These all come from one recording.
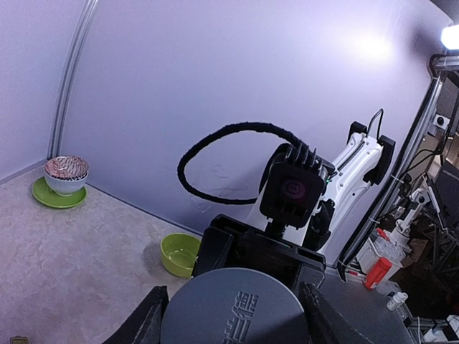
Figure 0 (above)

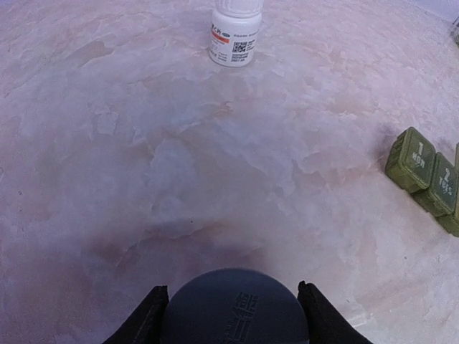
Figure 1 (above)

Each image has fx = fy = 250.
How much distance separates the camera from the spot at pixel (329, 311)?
2.7 in

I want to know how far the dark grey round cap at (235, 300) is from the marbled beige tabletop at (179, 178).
3.0 in

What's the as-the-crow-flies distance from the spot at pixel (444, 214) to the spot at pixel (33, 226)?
10.2 in

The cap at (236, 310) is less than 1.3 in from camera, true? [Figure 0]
No

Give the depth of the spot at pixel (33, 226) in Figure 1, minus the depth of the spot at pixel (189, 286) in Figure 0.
1.2 in

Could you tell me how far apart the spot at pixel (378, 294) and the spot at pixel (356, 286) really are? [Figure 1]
0.7 in

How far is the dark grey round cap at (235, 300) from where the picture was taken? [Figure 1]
3.0 in

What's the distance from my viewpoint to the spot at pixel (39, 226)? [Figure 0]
16.9 in

